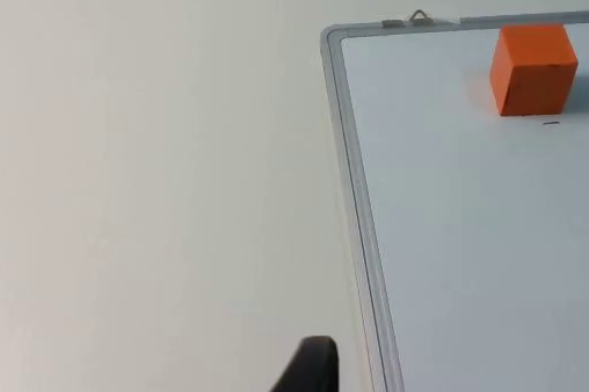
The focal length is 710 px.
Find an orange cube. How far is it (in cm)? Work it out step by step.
Pixel: (535, 62)
Opposite edges: (534, 26), (534, 114)
Size in the image = 114 − 26 = 88 px
Actual size ≈ 6.7 cm
Distance = focal length × actual size / size in the image = 710 × 6.7 / 88 = 54.1 cm
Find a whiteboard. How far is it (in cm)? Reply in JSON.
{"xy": [552, 255], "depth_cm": 47.2}
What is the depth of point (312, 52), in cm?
61.0
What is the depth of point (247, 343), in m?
0.424
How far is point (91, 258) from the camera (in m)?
0.458
